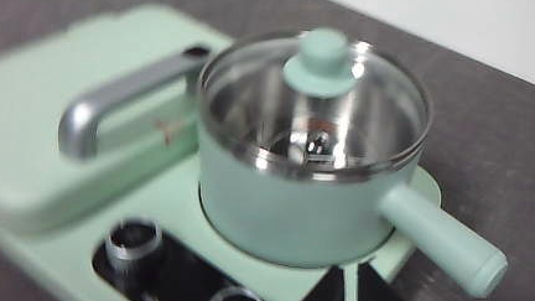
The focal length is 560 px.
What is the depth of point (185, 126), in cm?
42.9
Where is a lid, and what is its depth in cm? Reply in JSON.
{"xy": [306, 104], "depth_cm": 37.7}
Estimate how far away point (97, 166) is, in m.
0.376
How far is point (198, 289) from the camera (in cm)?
35.1
